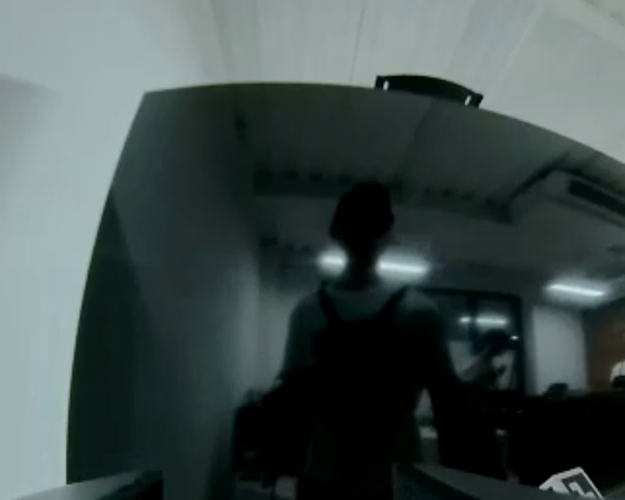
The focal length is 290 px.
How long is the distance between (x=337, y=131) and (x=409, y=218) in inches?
7.63

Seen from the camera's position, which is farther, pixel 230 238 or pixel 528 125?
pixel 528 125

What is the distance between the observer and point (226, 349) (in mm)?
316

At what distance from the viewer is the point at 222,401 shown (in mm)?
286

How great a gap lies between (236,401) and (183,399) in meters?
0.064

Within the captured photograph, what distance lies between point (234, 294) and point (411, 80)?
1.959ft

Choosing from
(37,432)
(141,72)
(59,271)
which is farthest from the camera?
(141,72)

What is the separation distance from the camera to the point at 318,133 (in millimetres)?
487

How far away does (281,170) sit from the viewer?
0.448 meters

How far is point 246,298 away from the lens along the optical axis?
0.348 m

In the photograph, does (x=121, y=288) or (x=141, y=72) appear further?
(x=141, y=72)

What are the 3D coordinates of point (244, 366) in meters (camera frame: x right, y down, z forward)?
(-0.077, 0.130, 0.307)

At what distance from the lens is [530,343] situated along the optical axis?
337 millimetres

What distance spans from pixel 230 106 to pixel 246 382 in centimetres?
46.2

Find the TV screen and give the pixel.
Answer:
(368, 316)

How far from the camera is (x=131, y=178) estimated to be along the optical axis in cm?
43.2

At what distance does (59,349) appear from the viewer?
403 millimetres

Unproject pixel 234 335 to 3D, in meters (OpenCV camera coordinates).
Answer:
(-0.091, 0.098, 0.325)
